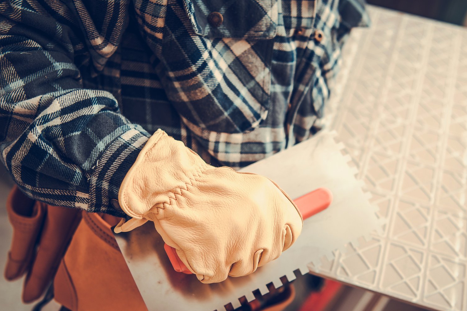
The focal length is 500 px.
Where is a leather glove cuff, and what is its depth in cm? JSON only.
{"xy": [158, 174], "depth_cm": 51.0}
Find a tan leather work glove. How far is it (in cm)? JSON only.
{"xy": [207, 210], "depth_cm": 51.8}
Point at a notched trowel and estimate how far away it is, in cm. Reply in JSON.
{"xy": [307, 248], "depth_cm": 58.0}
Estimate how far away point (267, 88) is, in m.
0.61
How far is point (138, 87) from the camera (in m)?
0.59
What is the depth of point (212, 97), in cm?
57.9
